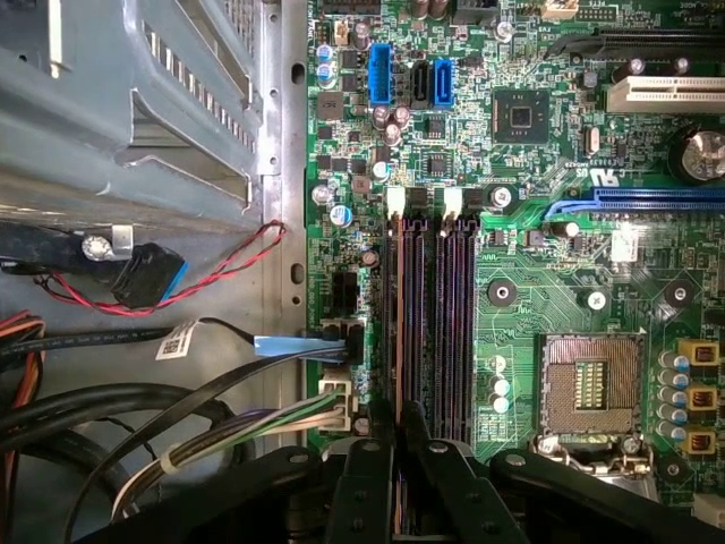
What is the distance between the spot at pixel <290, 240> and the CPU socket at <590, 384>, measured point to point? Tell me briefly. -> 5.5 inches
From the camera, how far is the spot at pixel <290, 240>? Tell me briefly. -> It's about 7.5 inches away.
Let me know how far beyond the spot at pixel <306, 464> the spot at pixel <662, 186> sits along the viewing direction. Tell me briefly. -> 3.0 inches more distance.
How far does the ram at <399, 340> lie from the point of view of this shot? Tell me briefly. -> The depth is 6.8 inches.
